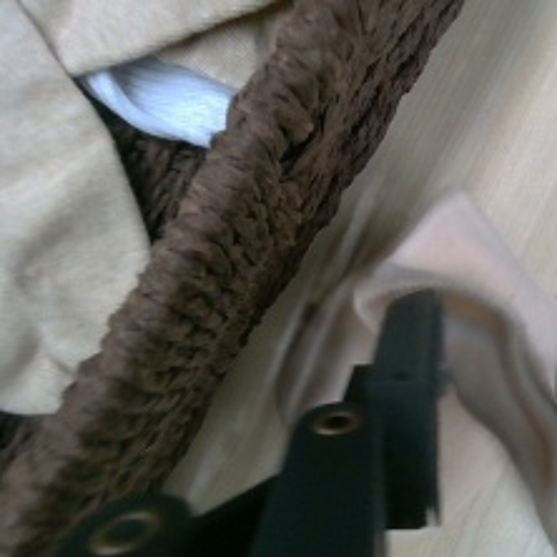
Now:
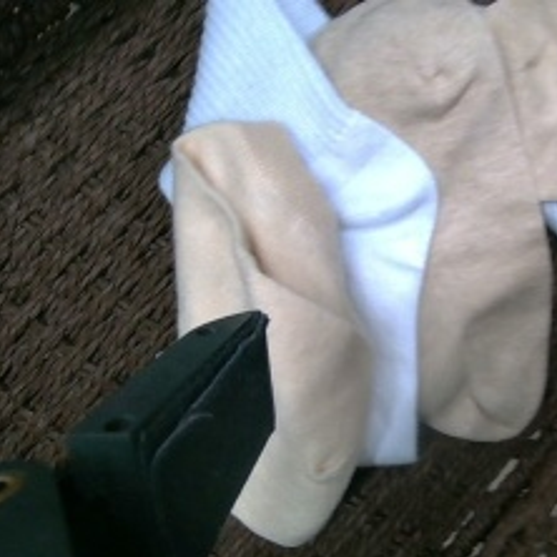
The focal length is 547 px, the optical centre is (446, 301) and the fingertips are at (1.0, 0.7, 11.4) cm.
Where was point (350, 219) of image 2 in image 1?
out of view
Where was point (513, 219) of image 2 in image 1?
[44, 108]
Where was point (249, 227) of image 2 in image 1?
out of view
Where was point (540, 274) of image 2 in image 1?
[105, 175]
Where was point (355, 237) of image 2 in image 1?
out of view
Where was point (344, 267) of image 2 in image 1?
out of view
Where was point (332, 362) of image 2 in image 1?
out of view
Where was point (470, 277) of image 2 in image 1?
[13, 200]
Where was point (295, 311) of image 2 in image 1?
out of view
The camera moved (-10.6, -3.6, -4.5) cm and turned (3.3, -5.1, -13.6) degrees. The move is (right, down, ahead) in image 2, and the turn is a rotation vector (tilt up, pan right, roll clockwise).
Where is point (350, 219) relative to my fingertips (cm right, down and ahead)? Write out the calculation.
Same point in image 1: out of view, so can't triangulate
Estimated depth ≈ 19.2 cm
Right of the camera = (x − centre x) × depth / focal length = (350 − 446) × 19.2 / 547 = -3.4 cm
Down from the camera = (y − centre y) × depth / focal length = (219 − 301) × 19.2 / 547 = -2.9 cm
Offset = (right, down, depth) − fingertips = (-3.4, -2.9, 19.2) − (1.0, 0.7, 11.4) = (-4.4, -3.6, 7.8) cm
Between the fingers? no
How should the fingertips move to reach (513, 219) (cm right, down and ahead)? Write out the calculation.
Same point in image 1: (44, 108)
Lens distortion: small
Corrected for the turn = (44, 108) rotated by (-3.3, 5.1, 13.6) degrees = (169, 75)
Parallax in x = 169 − 513 = -344 px
Pixels from centre = 169 − 446 = -277 px
Depth = (focal length × move right − pixels from centre × move ahead) / parallax = (547 × (-10.6) − (-277) × (-4.5)) / (-344) = (-5798.2 − 1246.5) / (-344) = -7044.7 / (-344) = 20.5 cm
Right of the camera = (x − centre x) × depth / focal length = (513 − 446) × 20.5 / 547 = 2.5 cm
Down from the camera = (y − centre y) × depth / focal length = (219 − 301) × 20.5 / 547 = -3.1 cm
Offset = (right, down, depth) − fingertips = (2.5, -3.1, 20.5) − (1.0, 0.7, 11.4) = (1.5, -3.8, 9.1) cm
Between the fingers? no
